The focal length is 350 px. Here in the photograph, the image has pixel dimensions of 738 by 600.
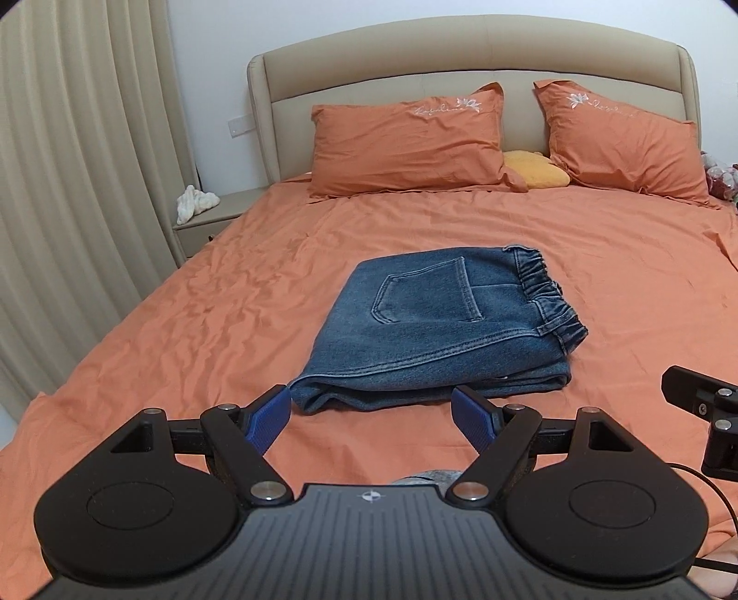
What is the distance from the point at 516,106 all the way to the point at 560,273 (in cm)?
81.6

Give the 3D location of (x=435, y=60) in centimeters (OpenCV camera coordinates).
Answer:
(24.9, -91.5, 100.3)

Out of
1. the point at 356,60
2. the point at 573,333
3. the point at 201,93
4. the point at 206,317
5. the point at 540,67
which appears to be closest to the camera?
the point at 573,333

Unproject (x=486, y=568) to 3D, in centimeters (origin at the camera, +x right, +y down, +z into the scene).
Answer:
(1.8, 4.1, 3.9)

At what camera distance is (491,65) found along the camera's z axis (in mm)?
962

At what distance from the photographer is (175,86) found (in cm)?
125.5

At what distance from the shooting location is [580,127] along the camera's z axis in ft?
2.720

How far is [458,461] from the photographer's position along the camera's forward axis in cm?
30.2

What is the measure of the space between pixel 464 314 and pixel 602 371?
19.8cm

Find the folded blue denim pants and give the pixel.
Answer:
(434,333)

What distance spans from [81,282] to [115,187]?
41.6cm

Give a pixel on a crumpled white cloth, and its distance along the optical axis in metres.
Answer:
(196, 203), 1.402 metres

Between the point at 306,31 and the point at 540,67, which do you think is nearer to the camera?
the point at 540,67

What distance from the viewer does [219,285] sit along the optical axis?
0.685 meters

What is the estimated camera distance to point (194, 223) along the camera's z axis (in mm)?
1346

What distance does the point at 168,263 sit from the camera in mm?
1379

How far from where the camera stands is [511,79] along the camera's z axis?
0.953m

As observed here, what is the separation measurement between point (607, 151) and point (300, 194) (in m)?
1.058

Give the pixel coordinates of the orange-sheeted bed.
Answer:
(623, 296)

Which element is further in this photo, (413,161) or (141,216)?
(141,216)
